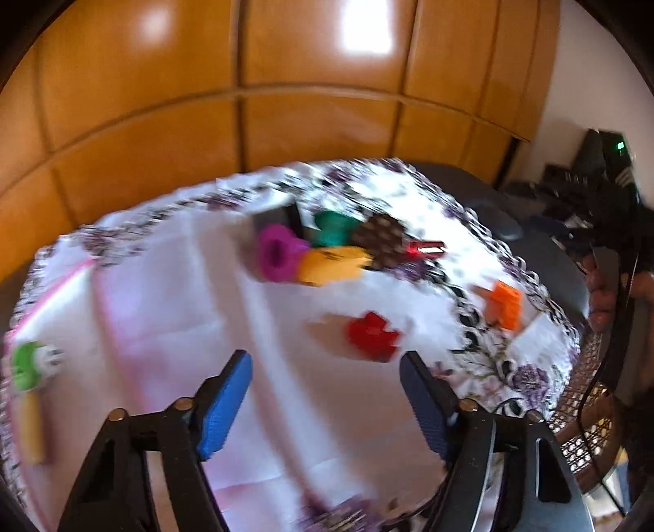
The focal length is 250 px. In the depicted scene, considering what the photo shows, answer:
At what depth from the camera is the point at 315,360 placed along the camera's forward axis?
194 millimetres

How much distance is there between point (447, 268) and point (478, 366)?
0.131 m

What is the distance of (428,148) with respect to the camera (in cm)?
62.0

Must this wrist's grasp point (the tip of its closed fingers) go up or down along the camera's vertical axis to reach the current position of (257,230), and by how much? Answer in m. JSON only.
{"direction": "up", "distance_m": 0.092}

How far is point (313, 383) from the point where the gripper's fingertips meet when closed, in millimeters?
63

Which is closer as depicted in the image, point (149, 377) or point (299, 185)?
point (149, 377)

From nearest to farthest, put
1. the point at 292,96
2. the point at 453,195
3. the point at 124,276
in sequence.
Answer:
the point at 124,276 → the point at 292,96 → the point at 453,195

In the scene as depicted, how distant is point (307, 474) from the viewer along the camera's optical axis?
13.0cm

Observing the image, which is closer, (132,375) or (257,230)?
(132,375)

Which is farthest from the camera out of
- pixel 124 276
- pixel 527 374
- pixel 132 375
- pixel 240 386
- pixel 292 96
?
pixel 292 96

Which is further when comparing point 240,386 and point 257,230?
point 257,230

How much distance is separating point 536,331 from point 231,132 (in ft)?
1.857

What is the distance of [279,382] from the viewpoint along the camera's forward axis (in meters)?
0.176

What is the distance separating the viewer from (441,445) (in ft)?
0.205

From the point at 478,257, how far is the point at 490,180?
937 millimetres

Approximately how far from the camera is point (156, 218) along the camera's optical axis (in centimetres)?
29.6

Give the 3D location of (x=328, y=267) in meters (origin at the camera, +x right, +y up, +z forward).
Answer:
(0.004, 0.017, 0.233)

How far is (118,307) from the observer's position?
0.193 metres

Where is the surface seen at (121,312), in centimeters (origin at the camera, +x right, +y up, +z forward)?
(-20.5, -2.7, 19.0)

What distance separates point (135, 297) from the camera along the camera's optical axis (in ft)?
0.676

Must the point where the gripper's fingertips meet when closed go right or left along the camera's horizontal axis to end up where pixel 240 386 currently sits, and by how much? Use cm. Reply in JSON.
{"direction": "left", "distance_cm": 3.4}

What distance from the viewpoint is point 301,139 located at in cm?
45.1

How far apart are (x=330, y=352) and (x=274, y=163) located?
418mm

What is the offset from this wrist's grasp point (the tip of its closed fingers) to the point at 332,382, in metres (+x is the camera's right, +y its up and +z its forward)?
(0.006, -0.039, 0.052)

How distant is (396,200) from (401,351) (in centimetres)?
26.9

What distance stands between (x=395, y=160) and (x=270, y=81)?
32.5 cm

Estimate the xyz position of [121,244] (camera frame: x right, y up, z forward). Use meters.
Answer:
(-0.275, 0.056, 0.254)
